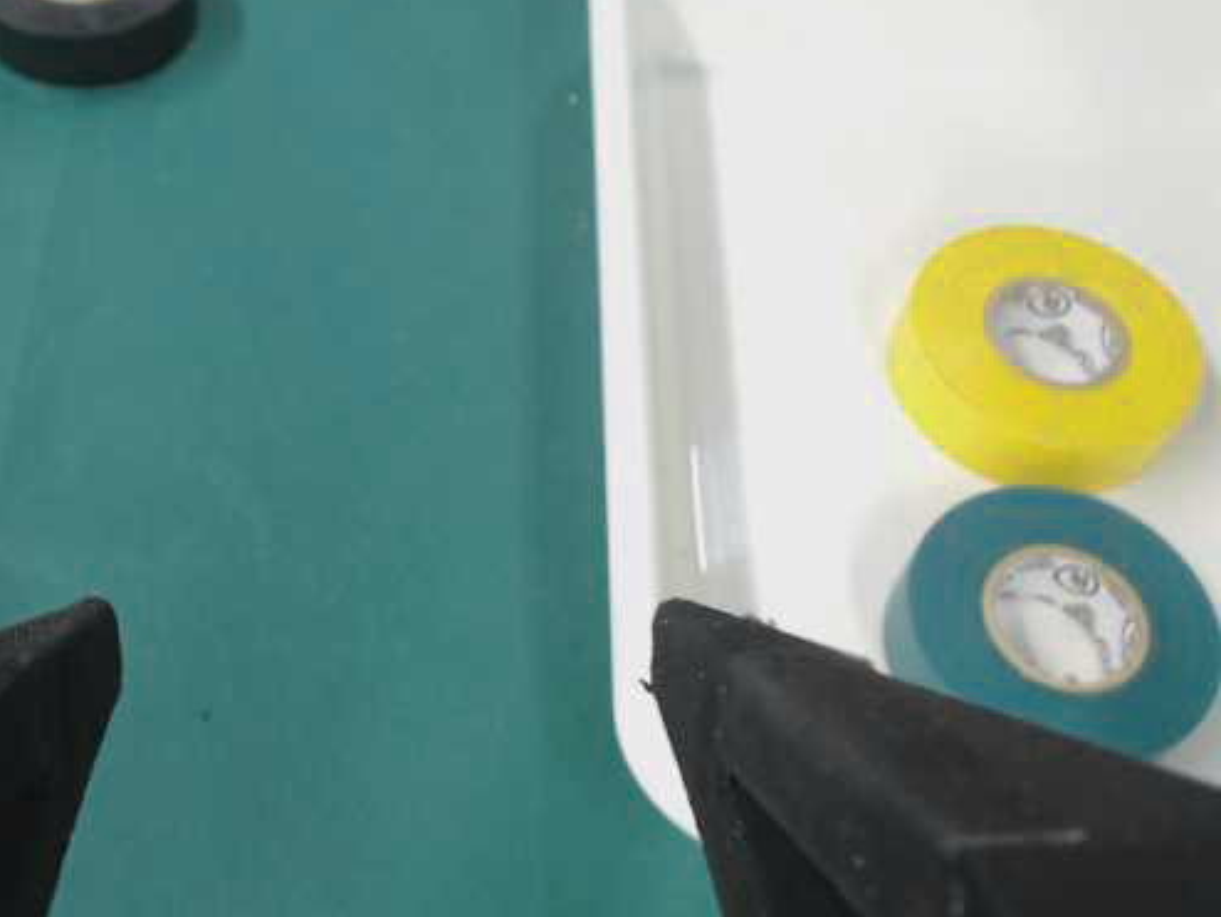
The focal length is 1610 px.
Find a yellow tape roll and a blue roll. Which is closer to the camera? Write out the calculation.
Yellow tape roll: at (1049, 359), depth ≈ 40.6 cm
Blue roll: at (1041, 606), depth ≈ 36.7 cm
Depths: 36.7 < 40.6
Answer: blue roll
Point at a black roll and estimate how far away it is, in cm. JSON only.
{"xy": [60, 25], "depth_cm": 44.6}
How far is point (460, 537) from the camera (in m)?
0.38
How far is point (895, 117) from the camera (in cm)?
46.9
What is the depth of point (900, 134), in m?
0.47
